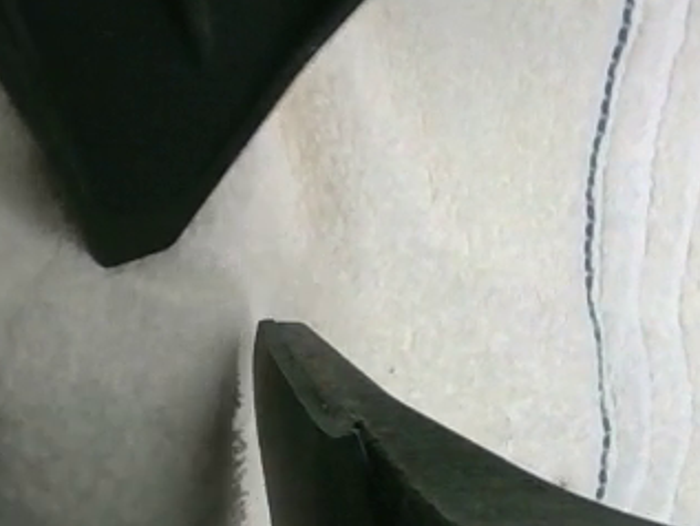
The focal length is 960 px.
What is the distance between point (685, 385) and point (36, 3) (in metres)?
0.189

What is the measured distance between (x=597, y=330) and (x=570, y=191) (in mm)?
31

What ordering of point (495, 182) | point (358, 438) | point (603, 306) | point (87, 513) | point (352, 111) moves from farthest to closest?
point (603, 306) > point (495, 182) > point (352, 111) > point (87, 513) > point (358, 438)

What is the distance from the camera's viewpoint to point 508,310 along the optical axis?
0.663 feet

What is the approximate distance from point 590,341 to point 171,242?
0.112 metres

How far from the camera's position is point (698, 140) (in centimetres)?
23.0

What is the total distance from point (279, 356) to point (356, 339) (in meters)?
0.047

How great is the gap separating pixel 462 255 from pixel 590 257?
0.037 m

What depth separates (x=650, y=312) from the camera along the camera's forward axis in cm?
23.1

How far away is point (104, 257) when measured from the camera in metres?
0.136

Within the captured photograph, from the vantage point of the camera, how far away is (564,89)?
206mm

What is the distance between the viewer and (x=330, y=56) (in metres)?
0.170

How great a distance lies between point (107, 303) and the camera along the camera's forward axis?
5.56 inches

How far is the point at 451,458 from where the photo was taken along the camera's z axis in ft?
0.313

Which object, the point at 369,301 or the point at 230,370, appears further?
the point at 369,301

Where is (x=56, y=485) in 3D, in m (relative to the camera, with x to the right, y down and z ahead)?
(-0.044, 0.034, 0.141)

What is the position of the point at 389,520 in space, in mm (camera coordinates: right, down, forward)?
(3, 22, 85)

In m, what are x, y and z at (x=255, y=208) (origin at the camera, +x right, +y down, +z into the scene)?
(-0.016, -0.009, 0.158)

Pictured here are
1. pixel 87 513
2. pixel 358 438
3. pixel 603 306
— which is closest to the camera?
pixel 358 438

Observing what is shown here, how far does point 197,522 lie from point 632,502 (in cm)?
11.5

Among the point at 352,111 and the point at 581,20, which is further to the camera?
the point at 581,20

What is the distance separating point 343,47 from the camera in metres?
0.172

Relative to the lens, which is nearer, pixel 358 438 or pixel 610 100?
pixel 358 438
